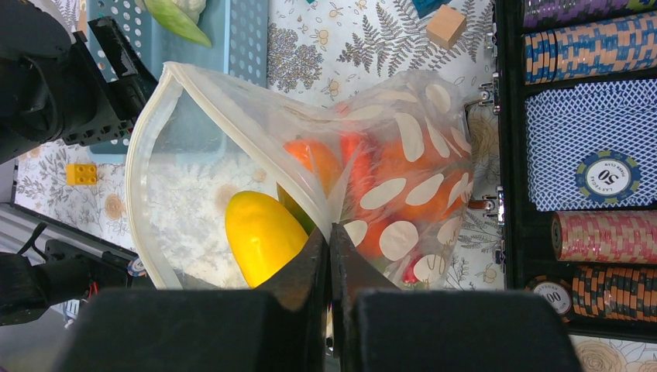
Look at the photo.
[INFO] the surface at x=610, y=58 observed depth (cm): 24
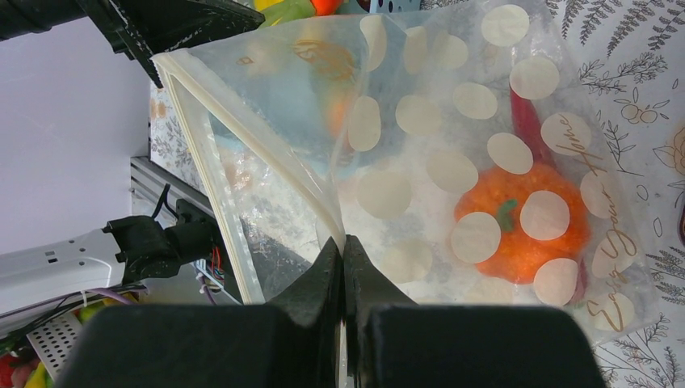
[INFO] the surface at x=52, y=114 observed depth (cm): 60
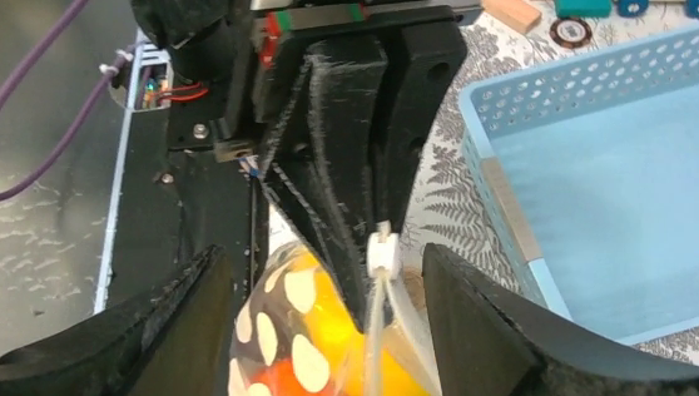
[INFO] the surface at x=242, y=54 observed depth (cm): 18
